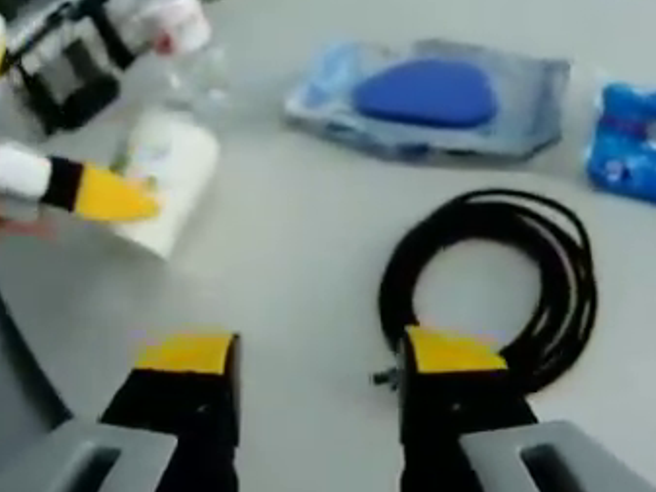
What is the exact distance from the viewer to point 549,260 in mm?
183

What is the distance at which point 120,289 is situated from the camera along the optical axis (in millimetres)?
260

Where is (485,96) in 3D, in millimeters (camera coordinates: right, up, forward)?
(109, 96, 254)

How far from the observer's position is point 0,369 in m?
0.24

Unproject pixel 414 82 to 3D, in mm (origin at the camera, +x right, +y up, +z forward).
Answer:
(66, 118, 285)

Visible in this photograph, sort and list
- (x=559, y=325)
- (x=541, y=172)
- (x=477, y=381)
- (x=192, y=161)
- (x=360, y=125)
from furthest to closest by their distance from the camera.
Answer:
1. (x=360, y=125)
2. (x=192, y=161)
3. (x=541, y=172)
4. (x=559, y=325)
5. (x=477, y=381)

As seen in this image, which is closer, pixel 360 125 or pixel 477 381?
pixel 477 381

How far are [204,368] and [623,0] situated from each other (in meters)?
0.47

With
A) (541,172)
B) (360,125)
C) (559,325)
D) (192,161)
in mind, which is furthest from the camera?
(360,125)

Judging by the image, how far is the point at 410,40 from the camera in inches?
13.64

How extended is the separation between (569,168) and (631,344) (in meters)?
0.11

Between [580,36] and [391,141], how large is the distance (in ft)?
0.69

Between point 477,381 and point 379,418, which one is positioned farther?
point 379,418

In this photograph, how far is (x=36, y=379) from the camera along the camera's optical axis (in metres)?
0.25

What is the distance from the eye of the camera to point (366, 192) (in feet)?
0.83

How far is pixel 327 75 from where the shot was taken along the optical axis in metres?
0.32

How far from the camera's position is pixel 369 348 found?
0.631 ft

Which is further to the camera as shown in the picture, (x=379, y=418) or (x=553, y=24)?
(x=553, y=24)

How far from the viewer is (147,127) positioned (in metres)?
0.23

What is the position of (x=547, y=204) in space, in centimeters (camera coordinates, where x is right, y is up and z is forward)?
(10.7, 1.5, 18.3)

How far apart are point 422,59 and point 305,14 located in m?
0.24

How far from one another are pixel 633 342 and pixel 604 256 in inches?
1.93

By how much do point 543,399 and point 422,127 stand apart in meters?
0.19
